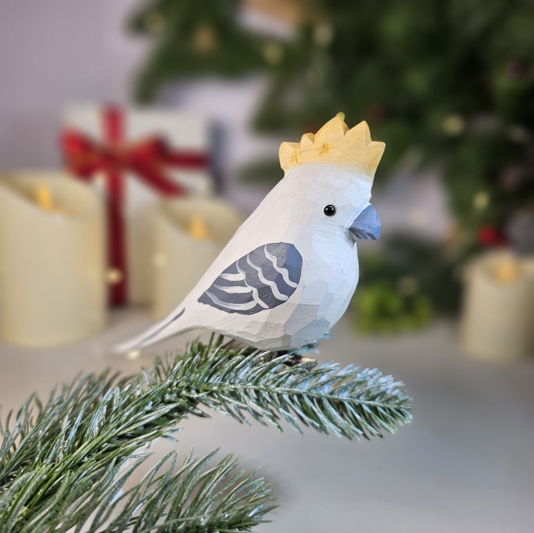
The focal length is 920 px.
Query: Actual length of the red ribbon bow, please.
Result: 16.1 centimeters.
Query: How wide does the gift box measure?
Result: 16.4 centimeters.
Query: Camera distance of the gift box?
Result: 77.1 centimeters.
